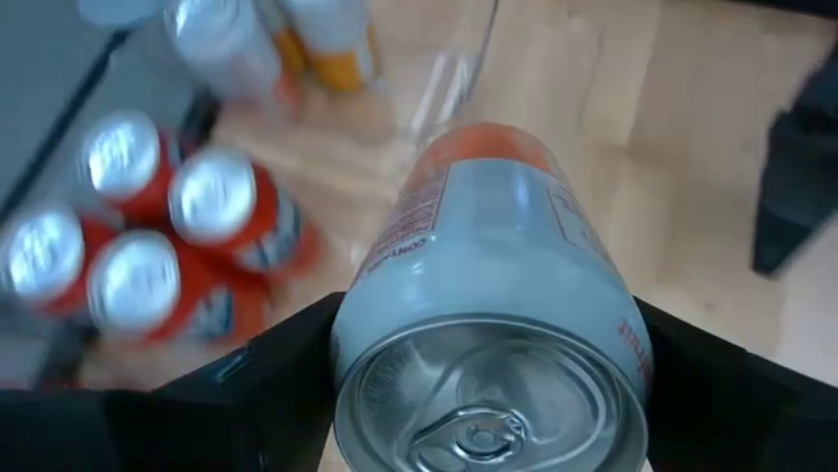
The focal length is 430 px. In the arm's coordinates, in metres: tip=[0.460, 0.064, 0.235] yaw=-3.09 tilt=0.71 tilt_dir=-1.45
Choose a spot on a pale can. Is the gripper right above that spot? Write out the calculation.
Pale can: pixel (491, 302)
Where the gripper would land: (462, 314)
Offset right in the picture ≈ 0.005 m
Offset up in the picture ≈ -0.005 m, after correcting for the viewing angle (in raw pixels, the point is above the landing spot)
Picture right, in the arm's axes = (cos(yaw), sin(yaw)) = (cos(-3.09), sin(-3.09)) = (-0.999, -0.052)
Picture up, in the arm's axes = (-sin(yaw), cos(yaw)) = (0.052, -0.999)
Move = offset right × picture right + offset up × picture up = 0.005 × (-0.999, -0.052) + (-0.005) × (0.052, -0.999) = (-0.005, 0.005) m
New position = tip + move = (0.460, 0.064) + (-0.005, 0.005) = (0.455, 0.069) m
Length of the move = √((-0.005)² + 0.005²) = 0.007 m
Lined up (within 0.02 m)? 0.007 < 0.02, so yes
